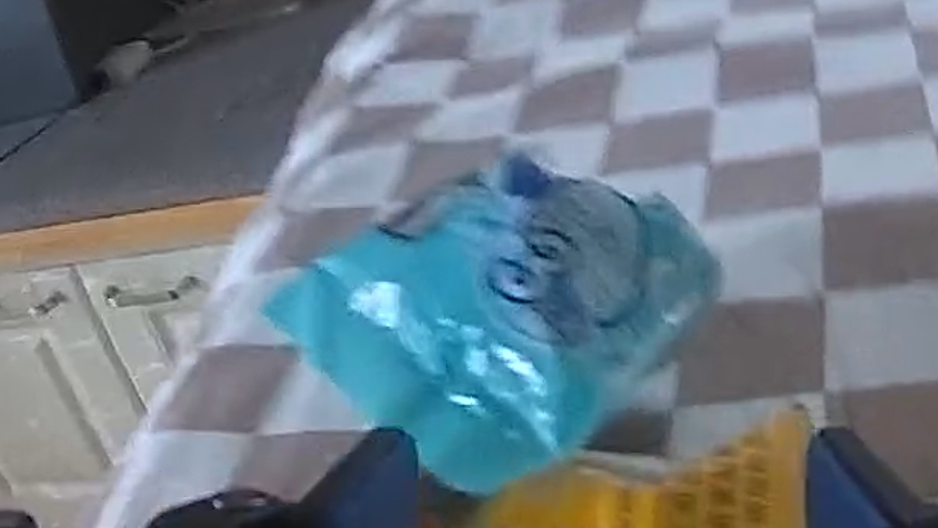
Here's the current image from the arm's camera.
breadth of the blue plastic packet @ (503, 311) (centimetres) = 7
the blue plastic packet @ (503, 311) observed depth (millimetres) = 233
